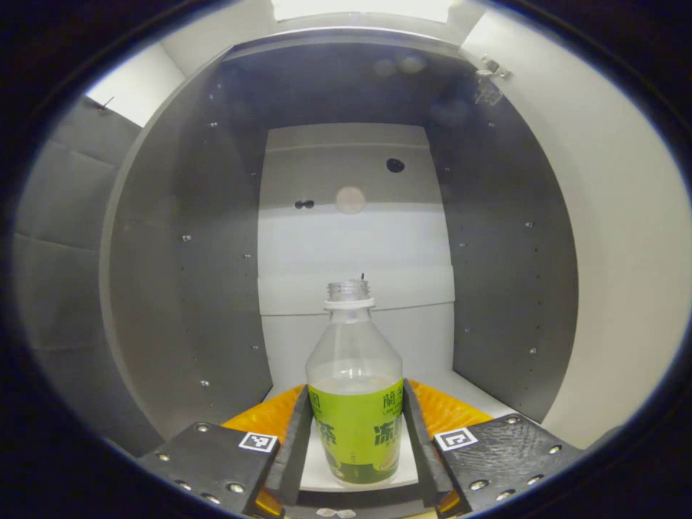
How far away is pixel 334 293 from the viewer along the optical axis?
133 mm

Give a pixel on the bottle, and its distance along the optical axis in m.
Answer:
(356, 403), 0.102 m

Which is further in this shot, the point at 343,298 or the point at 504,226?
the point at 504,226

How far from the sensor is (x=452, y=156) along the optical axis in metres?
0.34

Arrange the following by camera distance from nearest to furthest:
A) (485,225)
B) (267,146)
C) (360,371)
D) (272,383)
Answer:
(360,371), (485,225), (272,383), (267,146)

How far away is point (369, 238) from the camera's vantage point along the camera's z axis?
390mm

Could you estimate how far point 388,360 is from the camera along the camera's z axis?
0.12 meters

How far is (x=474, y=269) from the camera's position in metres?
0.32

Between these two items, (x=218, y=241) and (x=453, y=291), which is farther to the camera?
(x=453, y=291)

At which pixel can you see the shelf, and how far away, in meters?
(457,386), 0.308 meters

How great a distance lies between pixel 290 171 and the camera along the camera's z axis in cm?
40.6

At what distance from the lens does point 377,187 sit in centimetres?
40.9

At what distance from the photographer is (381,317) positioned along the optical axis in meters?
0.37

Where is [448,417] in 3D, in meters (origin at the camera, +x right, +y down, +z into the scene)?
(0.052, 0.091, 0.082)

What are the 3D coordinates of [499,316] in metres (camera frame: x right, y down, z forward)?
(0.205, 0.086, 0.251)

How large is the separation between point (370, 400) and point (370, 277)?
28.4cm

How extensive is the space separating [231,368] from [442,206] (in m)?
0.47

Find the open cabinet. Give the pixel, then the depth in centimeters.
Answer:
(190, 288), 19.2 centimeters

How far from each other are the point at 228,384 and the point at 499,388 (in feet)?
1.19

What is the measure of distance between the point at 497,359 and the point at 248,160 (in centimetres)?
52.3
